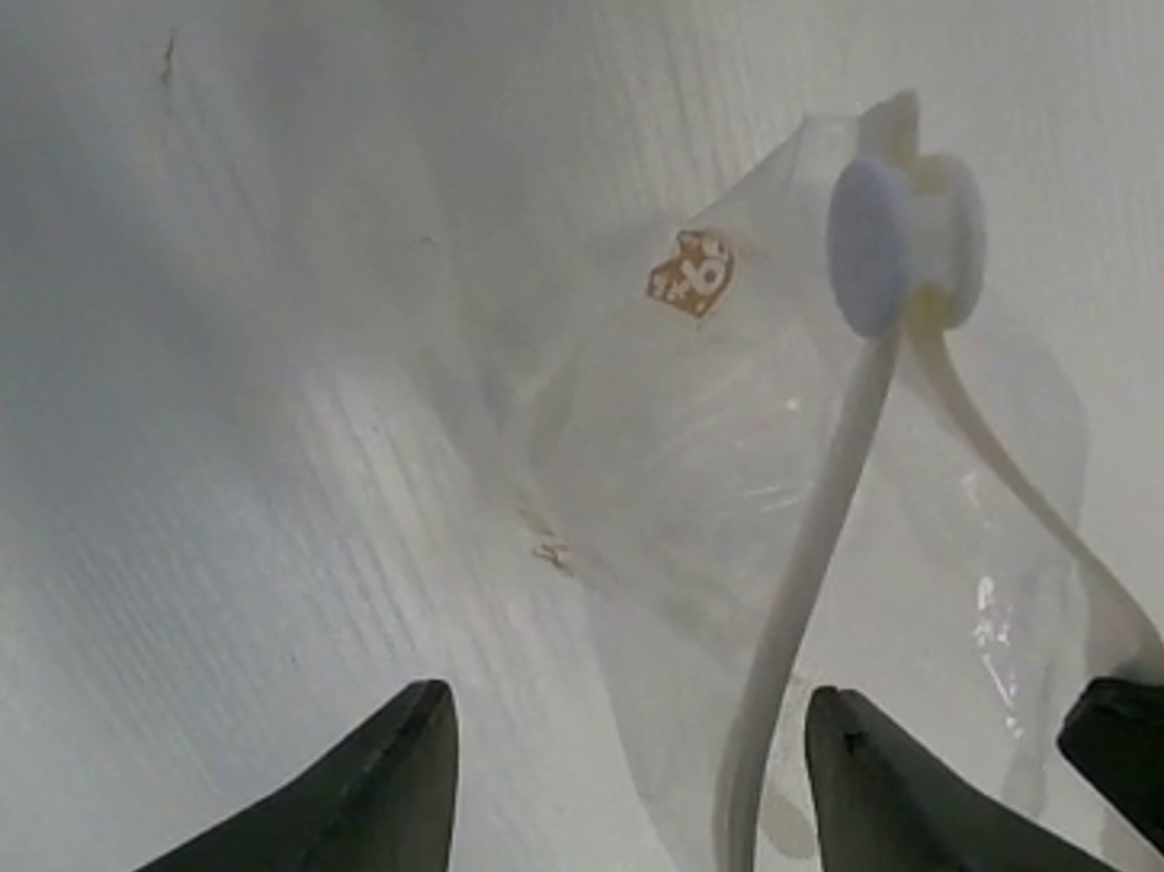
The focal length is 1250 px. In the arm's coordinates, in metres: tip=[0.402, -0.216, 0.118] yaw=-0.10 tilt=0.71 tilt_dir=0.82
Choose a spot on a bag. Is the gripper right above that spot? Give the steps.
Bag: pixel (703, 434)
Spot straight below the gripper: (391, 495)
Error right in the picture ≈ 0.067 m
Error up in the picture ≈ 0.005 m
Picture right, in the arm's axes = (cos(yaw), sin(yaw)) = (cos(-0.10), sin(-0.10)) = (0.995, -0.100)
Picture up, in the arm's axes = (-sin(yaw), cos(yaw)) = (0.100, 0.995)
Move = error right × picture right + error up × picture up = 0.067 × (0.995, -0.100) + 0.005 × (0.100, 0.995) = (0.067, -0.002) m
Target = tip + move = (0.402, -0.216) + (0.067, -0.002) = (0.469, -0.218) m
Length of the move = √(0.067² + (-0.002)²) = 0.067 m
Lined up (within 0.02 m)? 0.067 ≥ 0.02, so no
